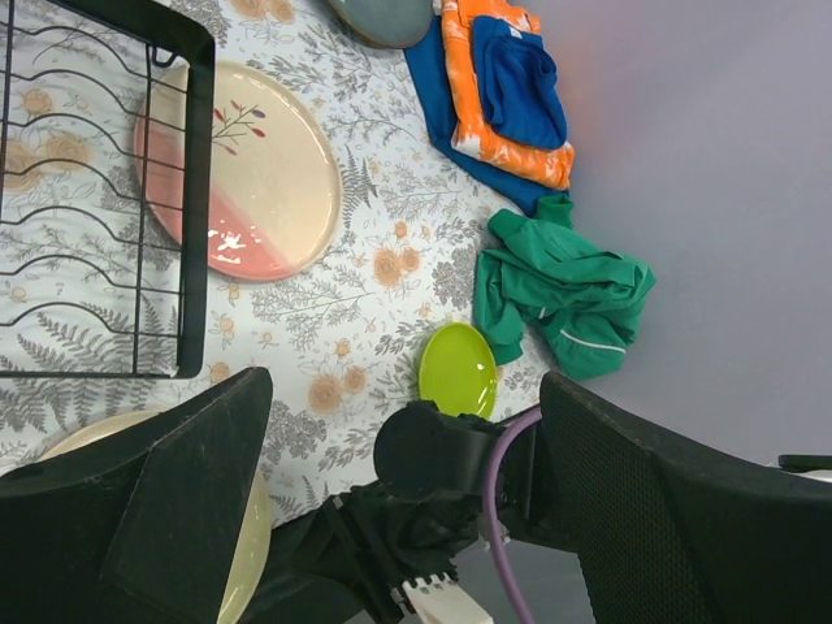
- How far ahead of the fingertips is the cream ceramic plate at pixel (255, 532), measured along the gripper's pointing direction?
A. 12 millimetres B. 35 millimetres C. 60 millimetres D. 20 millimetres
- C.
- How much lateral travel brings the tool tip in line with the cream ceramic plate at pixel (255, 532)?
A. 135 millimetres right B. 135 millimetres left
- B.
